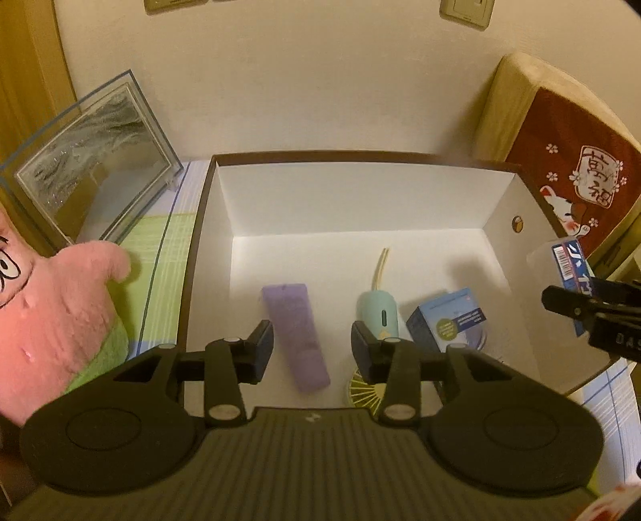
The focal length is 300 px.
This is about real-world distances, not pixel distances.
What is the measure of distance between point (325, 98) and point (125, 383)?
416 millimetres

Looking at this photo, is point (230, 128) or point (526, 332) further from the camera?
point (230, 128)

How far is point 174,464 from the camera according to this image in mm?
41

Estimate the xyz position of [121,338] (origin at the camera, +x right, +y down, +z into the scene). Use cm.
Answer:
(-17.1, 7.5, 22.0)

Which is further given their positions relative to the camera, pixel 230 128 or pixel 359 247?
pixel 230 128

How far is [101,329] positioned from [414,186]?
326mm

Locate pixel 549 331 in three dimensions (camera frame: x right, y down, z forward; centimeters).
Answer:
(25.8, 8.4, 24.3)

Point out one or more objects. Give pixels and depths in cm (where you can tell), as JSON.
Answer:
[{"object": "pink starfish plush", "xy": [52, 321]}, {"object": "mint handheld fan", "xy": [379, 311], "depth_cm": 26.4}, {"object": "purple flat case", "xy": [295, 333], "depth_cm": 27.3}, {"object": "small blue carton", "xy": [449, 317], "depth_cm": 25.0}]

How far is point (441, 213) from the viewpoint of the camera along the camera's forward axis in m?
0.338

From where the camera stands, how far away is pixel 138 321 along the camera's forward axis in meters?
0.271

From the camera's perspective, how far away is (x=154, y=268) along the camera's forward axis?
1.019 ft

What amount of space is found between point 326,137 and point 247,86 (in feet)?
0.483

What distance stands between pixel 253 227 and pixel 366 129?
24.5 cm

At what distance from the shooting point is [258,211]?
31.1 centimetres

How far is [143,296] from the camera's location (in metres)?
0.288

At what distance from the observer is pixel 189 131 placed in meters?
0.390

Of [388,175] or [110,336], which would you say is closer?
[110,336]

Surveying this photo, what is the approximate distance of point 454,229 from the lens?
1.204 feet
